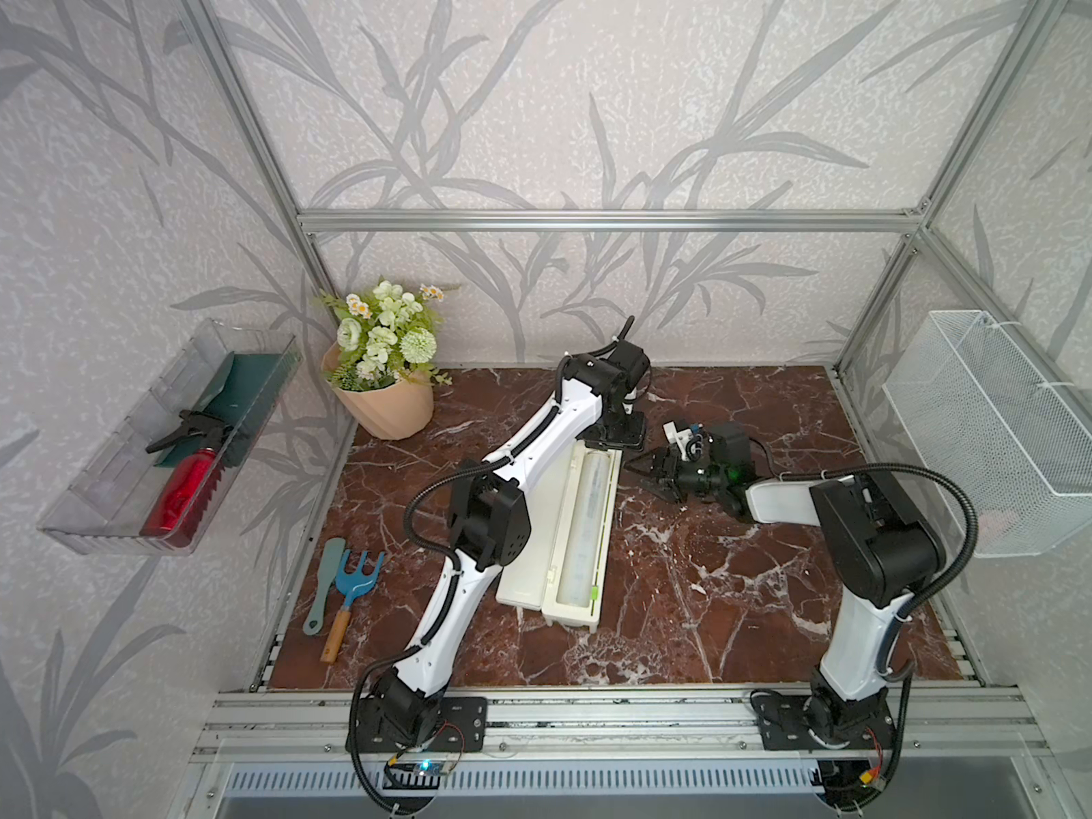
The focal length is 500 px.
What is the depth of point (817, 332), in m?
1.21
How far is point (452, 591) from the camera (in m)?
0.63
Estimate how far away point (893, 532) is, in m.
0.54
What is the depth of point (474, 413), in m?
1.15
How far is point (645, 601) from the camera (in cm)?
87.2
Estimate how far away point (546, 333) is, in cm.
119.7
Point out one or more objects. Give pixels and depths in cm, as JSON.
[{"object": "terracotta flower pot", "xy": [409, 404], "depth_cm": 96.5}]
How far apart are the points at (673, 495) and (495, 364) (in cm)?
60.2
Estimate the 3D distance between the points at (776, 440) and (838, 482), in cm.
53.0
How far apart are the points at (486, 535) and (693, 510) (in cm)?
50.5
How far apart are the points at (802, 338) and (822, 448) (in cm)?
29.7
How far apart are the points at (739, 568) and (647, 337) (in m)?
0.57
